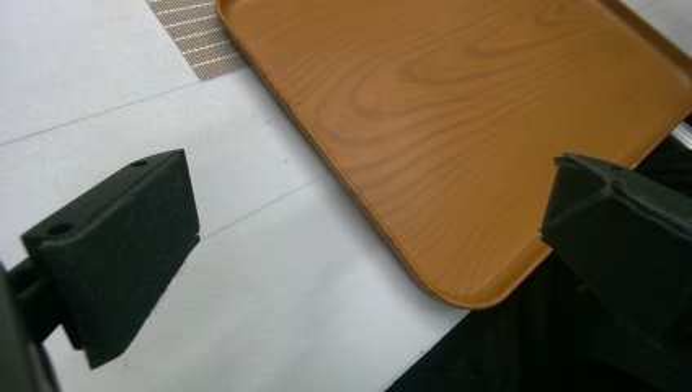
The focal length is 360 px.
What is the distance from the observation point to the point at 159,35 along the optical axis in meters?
0.22

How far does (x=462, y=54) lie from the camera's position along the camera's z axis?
0.913ft

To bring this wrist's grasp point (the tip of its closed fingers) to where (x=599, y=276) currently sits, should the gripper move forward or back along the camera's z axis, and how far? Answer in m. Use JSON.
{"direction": "back", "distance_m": 0.036}

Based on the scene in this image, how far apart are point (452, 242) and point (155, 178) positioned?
16.6 cm

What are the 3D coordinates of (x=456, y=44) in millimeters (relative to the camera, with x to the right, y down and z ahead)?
(88, -121, 282)

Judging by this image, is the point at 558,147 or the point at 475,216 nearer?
the point at 475,216

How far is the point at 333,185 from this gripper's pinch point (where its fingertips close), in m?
0.10

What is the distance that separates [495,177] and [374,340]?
0.431 feet

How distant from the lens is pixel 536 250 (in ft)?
0.68

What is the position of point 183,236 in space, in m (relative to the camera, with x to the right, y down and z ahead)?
(-0.039, 0.009, 0.084)

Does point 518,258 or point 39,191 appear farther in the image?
point 518,258

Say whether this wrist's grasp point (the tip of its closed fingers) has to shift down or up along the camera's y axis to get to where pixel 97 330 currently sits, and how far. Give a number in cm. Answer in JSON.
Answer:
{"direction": "down", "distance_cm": 2.7}

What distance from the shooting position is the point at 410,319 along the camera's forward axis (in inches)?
7.06

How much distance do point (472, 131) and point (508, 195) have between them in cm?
5.0

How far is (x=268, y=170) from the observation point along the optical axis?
199mm

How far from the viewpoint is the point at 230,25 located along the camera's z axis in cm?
22.7

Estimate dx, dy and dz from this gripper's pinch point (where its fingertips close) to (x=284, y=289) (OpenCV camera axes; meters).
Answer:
(-0.034, 0.050, 0.064)

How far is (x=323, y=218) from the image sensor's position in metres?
0.19

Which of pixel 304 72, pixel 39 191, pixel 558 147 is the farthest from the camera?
pixel 558 147

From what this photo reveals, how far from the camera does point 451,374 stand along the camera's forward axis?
0.17m

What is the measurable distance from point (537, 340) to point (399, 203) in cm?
11.1

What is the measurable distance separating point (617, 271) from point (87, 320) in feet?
0.31

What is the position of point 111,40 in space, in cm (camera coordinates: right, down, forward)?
(-14.3, -9.5, 21.4)

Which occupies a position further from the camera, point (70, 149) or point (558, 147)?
point (558, 147)

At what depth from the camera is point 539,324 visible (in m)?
0.20

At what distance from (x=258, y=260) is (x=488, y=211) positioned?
13.9 cm

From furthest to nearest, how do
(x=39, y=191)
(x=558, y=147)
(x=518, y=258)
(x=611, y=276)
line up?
1. (x=558, y=147)
2. (x=518, y=258)
3. (x=39, y=191)
4. (x=611, y=276)
